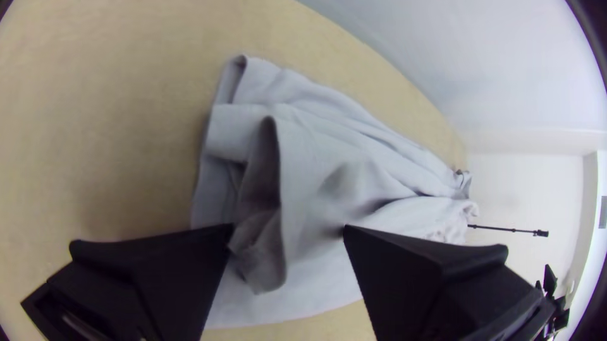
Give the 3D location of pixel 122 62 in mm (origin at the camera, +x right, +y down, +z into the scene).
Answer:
(-88, -60, 79)

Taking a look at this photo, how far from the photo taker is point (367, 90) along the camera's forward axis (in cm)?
19.7

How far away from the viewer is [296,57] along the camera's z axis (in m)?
0.145

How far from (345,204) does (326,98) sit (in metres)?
0.074

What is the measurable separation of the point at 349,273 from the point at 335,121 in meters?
0.122

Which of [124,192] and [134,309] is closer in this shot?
[134,309]

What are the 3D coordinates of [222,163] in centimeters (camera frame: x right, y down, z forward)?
(-3.5, -0.6, 11.2)

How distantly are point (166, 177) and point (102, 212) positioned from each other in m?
0.041

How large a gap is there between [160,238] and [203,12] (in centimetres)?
13.1

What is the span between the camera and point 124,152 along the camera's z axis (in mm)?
86

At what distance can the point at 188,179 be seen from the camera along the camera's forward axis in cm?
10.6

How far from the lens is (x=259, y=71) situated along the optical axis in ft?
0.382

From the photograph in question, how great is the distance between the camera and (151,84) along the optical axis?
91mm

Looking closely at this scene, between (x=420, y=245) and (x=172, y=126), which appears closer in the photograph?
(x=420, y=245)

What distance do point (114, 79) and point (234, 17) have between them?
86 millimetres

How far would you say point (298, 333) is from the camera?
155 millimetres

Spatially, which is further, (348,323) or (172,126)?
(348,323)

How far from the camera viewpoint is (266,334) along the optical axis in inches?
5.35

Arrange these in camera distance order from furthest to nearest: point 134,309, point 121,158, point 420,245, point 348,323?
point 348,323 → point 121,158 → point 420,245 → point 134,309

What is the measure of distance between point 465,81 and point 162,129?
0.667m

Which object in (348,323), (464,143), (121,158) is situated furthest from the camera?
(464,143)

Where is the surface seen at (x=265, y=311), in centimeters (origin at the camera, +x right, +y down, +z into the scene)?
(-1.6, 9.5, 13.0)

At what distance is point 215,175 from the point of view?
0.112 metres
